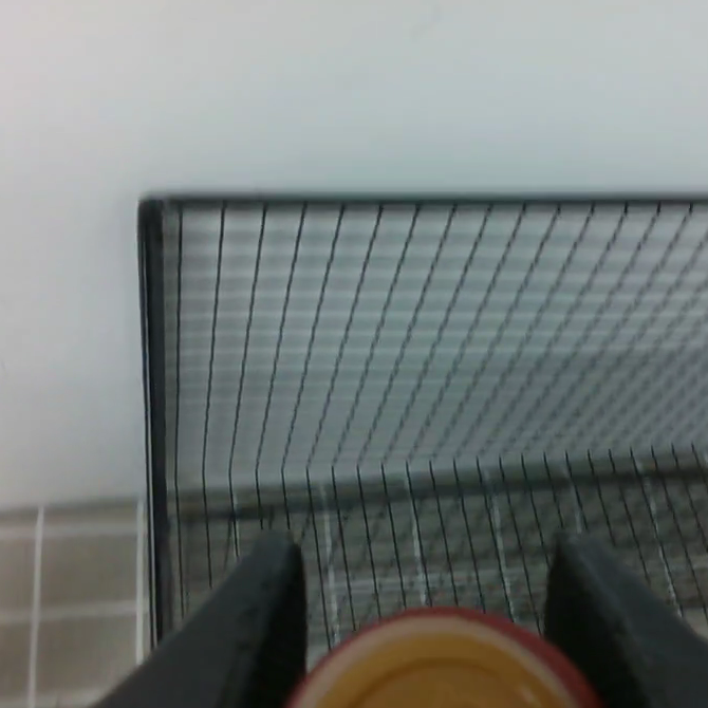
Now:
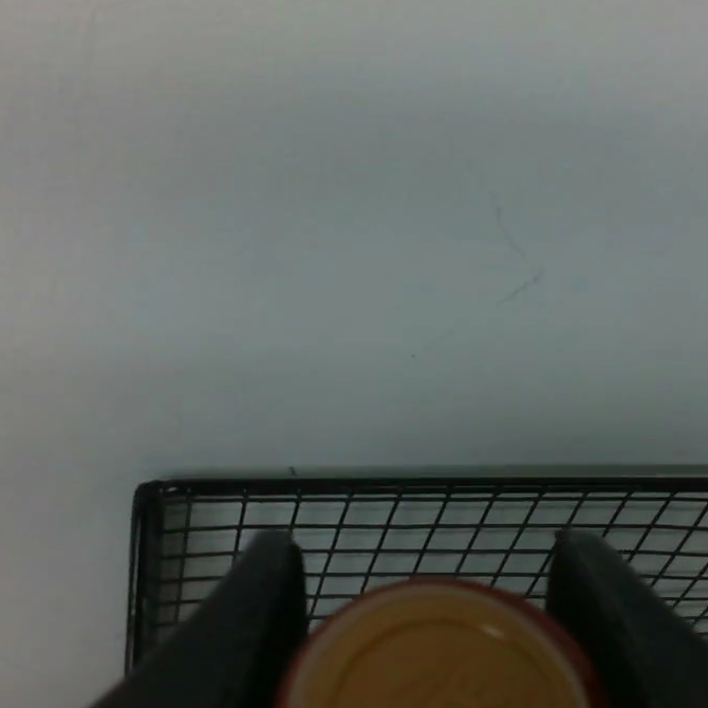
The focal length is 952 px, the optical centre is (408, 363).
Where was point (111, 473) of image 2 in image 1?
[115, 190]
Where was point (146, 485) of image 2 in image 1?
[146, 202]
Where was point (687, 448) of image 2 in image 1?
[581, 172]
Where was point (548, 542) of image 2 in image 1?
[473, 256]
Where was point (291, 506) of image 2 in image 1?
[261, 221]
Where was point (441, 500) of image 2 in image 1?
[375, 214]
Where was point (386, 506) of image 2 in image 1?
[338, 222]
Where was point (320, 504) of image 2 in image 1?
[284, 220]
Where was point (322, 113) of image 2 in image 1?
out of view
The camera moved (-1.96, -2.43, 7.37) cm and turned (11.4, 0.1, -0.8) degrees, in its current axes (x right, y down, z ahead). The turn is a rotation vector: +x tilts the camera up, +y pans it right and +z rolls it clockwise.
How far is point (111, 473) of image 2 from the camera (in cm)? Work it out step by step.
Same point in image 1: (115, 190)
Lens distortion: small
With the camera's turn undone = (115, 190) rotated by (-11.4, -0.1, 0.8) degrees = (119, 377)
Parallax in y = 377 − 473 = -96 px
Pixels from centre = 377 − 363 = 14 px
Depth = (focal length × move down − pixels from centre × move ahead) / parallax = (952 × (-2.43) − 14 × 7.37) / (-96) = (-2313.36 − 103.18) / (-96) = -2416.54 / (-96) = 25.2 cm
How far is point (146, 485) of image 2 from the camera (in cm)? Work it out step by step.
Same point in image 1: (146, 202)
Lens distortion: small
With the camera's turn undone = (146, 202) rotated by (-11.4, -0.1, 0.8) degrees = (149, 389)
Parallax in y = 389 − 485 = -96 px
Pixels from centre = 389 − 363 = 26 px
Depth = (focal length × move down − pixels from centre × move ahead) / parallax = (952 × (-2.43) − 26 × 7.37) / (-96) = (-2313.36 − 191.62) / (-96) = -2504.98 / (-96) = 26.1 cm
